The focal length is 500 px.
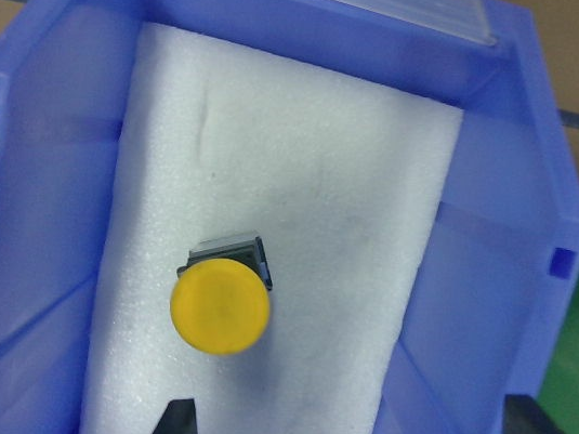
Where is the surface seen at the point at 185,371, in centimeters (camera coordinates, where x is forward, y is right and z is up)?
(27.8, -5.7, -8.6)

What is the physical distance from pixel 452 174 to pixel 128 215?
0.562ft

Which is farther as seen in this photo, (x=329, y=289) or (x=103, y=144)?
(x=329, y=289)

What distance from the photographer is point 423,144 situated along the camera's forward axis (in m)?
0.267

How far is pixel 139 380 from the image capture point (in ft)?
0.910

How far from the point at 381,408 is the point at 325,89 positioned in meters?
0.181

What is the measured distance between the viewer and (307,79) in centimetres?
26.0

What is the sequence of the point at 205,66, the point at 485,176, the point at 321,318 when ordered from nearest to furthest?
1. the point at 485,176
2. the point at 205,66
3. the point at 321,318

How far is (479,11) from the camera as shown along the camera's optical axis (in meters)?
0.234

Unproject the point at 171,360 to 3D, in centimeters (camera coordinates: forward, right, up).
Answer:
(27.6, -6.5, -7.9)

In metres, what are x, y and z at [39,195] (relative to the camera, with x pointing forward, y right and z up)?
(0.188, -0.092, 0.008)

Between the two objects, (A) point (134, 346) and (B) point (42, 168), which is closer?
(B) point (42, 168)

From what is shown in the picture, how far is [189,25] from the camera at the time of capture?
25.3 centimetres

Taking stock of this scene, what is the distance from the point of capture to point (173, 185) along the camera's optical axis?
0.864 feet

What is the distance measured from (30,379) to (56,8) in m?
0.149

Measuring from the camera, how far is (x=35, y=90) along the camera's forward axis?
16.9cm

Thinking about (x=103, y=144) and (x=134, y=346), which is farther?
(x=134, y=346)

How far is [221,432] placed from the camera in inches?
11.21

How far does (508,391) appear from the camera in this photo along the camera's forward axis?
172mm

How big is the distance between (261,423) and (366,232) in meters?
0.125

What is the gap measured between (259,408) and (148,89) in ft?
0.602

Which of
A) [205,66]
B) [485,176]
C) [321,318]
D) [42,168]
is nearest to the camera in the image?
[42,168]

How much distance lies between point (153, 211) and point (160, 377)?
0.092m
